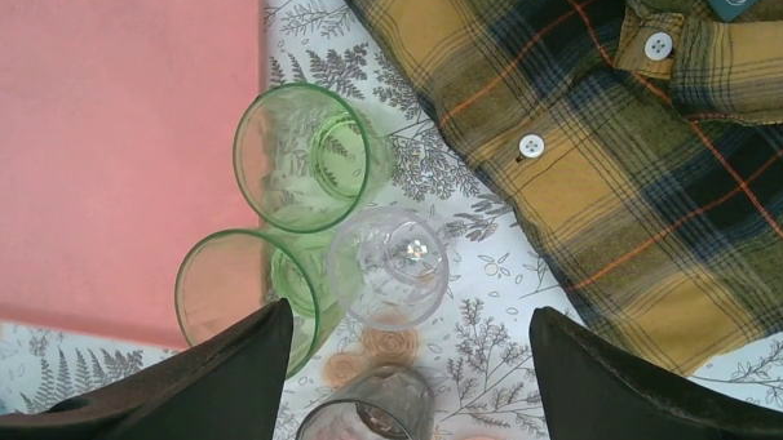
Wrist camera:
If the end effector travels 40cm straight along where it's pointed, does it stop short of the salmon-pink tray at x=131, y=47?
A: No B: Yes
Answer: A: No
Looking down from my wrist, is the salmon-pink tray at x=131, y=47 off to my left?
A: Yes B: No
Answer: A: Yes
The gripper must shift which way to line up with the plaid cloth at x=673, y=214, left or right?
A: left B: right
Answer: B: right
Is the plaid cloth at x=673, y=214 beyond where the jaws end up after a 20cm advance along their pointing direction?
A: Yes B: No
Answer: B: No
